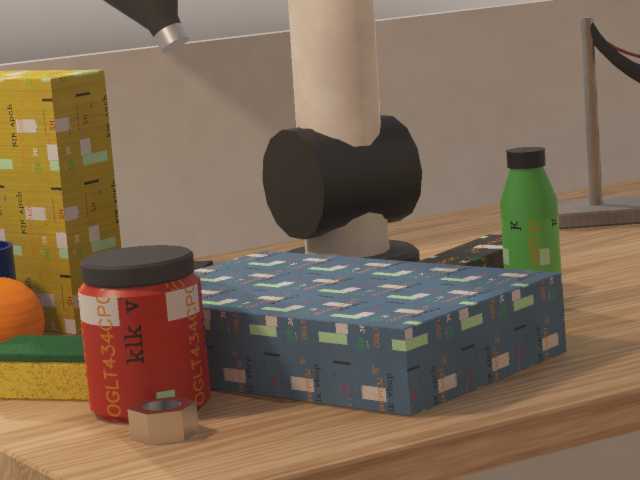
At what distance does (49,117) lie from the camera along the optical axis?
1.554 metres

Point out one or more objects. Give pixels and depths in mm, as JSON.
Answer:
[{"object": "nut", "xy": [163, 420], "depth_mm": 1241}, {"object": "box", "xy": [374, 328], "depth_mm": 1263}]

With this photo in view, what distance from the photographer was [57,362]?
1370mm

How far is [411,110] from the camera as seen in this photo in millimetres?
2221

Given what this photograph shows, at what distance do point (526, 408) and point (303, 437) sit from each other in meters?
0.147

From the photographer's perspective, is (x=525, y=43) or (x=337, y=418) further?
(x=525, y=43)

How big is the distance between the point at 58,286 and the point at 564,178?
0.920m

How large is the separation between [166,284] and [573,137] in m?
1.143

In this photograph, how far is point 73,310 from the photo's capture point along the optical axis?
5.177 feet

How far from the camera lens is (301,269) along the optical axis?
58.00 inches

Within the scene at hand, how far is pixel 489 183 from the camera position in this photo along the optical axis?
2.288 meters

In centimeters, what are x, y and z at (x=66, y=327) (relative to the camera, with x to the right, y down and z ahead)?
(-20.6, 7.1, 158.7)

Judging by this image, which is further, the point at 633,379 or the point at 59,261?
the point at 59,261

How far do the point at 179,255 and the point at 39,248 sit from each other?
0.318 metres

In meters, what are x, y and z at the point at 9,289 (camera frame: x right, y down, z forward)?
(-0.233, 0.037, 1.465)

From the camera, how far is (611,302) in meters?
1.552

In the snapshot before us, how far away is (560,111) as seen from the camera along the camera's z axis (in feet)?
7.646

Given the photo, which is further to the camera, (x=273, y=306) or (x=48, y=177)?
(x=48, y=177)
